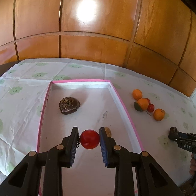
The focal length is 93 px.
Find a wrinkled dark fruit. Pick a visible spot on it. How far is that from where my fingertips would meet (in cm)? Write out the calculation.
Where the fingertips would meet: pixel (88, 129), depth ≈ 13.1 cm
Wrinkled dark fruit: pixel (69, 105), depth ≈ 20.5 cm
Forward = object depth - fingertip depth = 20.5 - 13.1 = 7.4 cm
Right of the fingertips ≈ -4.3 cm
Down from the fingertips ≈ -3.4 cm
Distance = √(forward² + right² + down²) = √(7.4² + (-4.3)² + (-3.4)²) = 9.2 cm
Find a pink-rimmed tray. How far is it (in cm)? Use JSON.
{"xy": [122, 104], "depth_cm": 22.2}
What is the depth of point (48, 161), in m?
0.054
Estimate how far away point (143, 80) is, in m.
0.413
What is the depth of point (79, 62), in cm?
43.6
